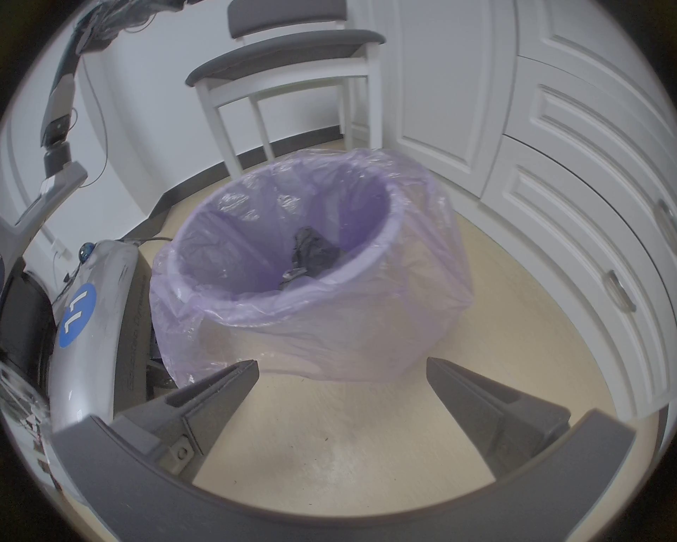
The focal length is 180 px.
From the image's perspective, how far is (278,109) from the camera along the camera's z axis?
2.514 ft

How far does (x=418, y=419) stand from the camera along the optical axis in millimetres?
214

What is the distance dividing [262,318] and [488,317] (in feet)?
1.307

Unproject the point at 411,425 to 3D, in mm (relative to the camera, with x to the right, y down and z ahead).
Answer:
(108, 229, 210)

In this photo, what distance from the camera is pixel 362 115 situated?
61.9cm

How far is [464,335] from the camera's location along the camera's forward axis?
0.284 m

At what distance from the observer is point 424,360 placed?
27.2 cm

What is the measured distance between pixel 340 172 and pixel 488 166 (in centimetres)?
39.0

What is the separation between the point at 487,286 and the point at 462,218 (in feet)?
0.780

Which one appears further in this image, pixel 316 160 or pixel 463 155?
pixel 463 155

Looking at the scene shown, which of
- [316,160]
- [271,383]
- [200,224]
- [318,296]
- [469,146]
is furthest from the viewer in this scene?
[469,146]

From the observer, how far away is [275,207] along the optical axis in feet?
0.819

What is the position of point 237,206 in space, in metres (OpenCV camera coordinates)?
(-0.140, -0.088, 0.224)

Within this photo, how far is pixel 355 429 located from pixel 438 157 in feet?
2.170

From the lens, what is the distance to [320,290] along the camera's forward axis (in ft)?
0.330

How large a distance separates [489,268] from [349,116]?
71.4 centimetres

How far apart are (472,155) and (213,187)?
118.1cm

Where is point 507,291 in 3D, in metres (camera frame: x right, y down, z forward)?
(0.378, 0.046, 0.318)

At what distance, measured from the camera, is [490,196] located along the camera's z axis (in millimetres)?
352

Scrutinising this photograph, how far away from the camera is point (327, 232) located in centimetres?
26.9

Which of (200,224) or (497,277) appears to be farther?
(497,277)

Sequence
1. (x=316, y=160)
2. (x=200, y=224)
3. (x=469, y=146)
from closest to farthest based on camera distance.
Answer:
1. (x=200, y=224)
2. (x=316, y=160)
3. (x=469, y=146)

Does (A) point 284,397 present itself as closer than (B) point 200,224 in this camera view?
No
